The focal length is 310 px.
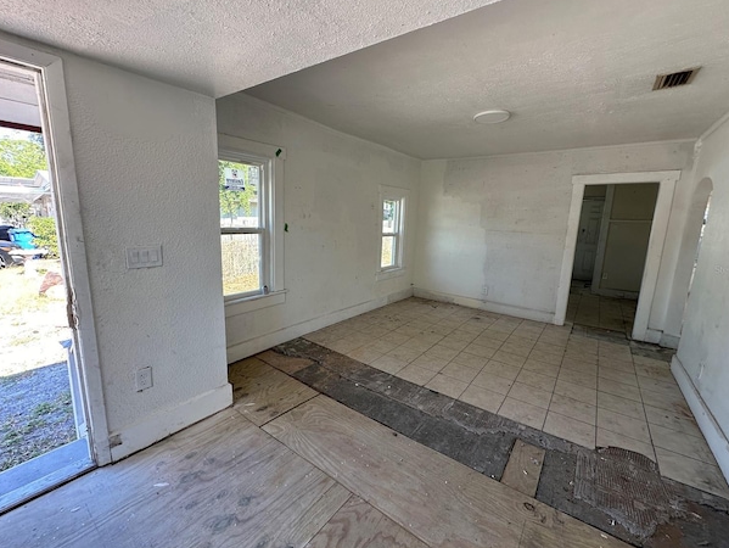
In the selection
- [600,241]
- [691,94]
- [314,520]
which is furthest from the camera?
[600,241]

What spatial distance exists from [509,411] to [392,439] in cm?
99

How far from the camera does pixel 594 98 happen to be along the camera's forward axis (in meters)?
2.35

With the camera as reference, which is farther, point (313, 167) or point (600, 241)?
point (600, 241)

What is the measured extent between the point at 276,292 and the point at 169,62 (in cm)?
214

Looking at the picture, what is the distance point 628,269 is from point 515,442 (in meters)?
5.92

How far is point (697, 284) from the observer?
8.69 ft

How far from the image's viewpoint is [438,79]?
215 centimetres

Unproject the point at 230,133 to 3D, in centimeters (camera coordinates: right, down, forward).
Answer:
(-114, -121, 264)

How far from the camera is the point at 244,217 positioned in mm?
2948

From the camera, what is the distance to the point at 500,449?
77.9 inches

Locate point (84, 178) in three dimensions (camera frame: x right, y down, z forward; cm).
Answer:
(-140, -48, 156)

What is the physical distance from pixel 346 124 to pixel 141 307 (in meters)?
2.63

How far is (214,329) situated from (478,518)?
1.93 metres

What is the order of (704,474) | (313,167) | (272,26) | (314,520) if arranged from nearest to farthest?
(272,26)
(314,520)
(704,474)
(313,167)

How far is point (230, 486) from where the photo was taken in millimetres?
1673

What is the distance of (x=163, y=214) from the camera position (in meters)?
1.85

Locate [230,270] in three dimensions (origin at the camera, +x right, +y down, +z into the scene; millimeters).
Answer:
(-1266, -33, 2949)

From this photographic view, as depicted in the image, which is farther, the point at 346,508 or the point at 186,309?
the point at 186,309

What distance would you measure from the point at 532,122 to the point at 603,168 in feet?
5.39

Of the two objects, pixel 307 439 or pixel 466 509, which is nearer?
pixel 466 509

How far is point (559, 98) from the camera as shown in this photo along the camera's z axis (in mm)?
2372

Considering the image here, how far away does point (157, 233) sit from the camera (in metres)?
1.84
